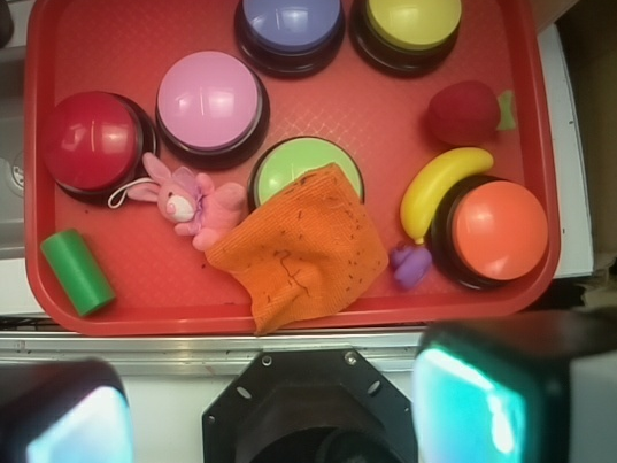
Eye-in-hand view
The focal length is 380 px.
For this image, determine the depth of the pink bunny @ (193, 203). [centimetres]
25.9
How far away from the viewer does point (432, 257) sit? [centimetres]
29.1
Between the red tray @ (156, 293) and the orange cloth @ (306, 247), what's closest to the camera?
orange cloth
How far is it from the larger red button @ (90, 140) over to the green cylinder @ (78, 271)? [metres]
0.093
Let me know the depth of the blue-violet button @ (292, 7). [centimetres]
26.4
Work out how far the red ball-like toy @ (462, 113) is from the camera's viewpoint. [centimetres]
27.1
